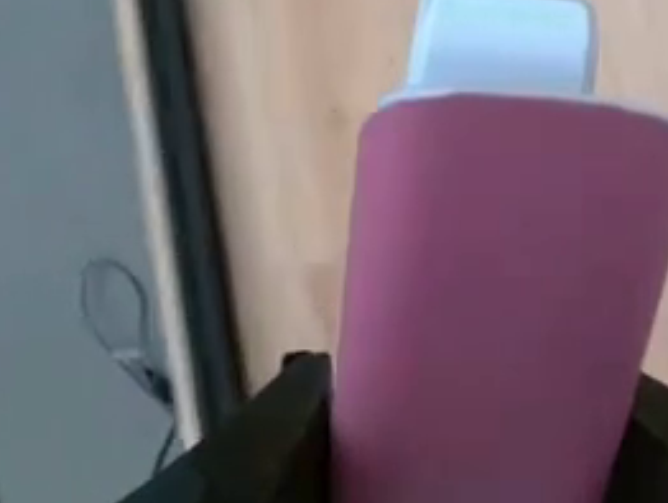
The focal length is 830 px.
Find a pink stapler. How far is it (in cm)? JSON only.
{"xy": [503, 348], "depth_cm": 7.5}
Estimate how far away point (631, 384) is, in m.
0.079
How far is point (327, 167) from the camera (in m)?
0.374
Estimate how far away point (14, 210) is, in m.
1.455
